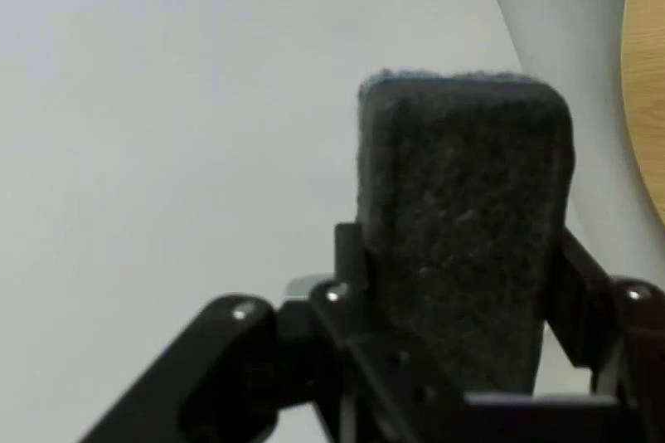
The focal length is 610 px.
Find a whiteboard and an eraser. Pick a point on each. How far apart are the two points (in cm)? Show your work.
Whiteboard: pixel (50, 166), depth ≈ 38.1 cm
Eraser: pixel (464, 183), depth ≈ 14.1 cm
Offset in the image plane ≈ 21.0 cm
Depth offset = 38.1 - 14.1 = 24.0 cm
Distance = sqrt(offset in the image plane^2 + depth offset^2) = sqrt(21.0^2 + 24.0^2) = 31.9 cm
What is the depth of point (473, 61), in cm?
50.8
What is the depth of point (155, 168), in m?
0.404
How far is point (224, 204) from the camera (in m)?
0.420
